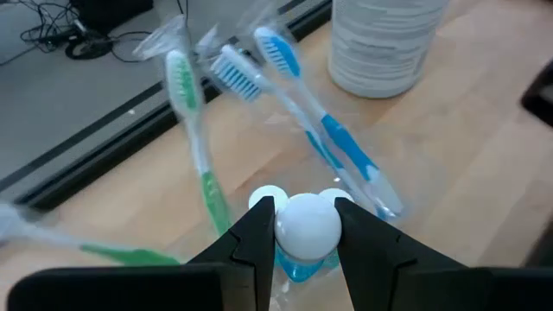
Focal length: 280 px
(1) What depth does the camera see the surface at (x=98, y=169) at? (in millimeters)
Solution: 279mm
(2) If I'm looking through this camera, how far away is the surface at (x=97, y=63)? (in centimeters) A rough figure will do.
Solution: 177cm
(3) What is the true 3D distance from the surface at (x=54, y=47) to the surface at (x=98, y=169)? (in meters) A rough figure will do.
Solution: 2.26m
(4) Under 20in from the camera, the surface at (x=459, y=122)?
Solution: yes
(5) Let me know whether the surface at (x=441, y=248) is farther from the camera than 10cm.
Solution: yes
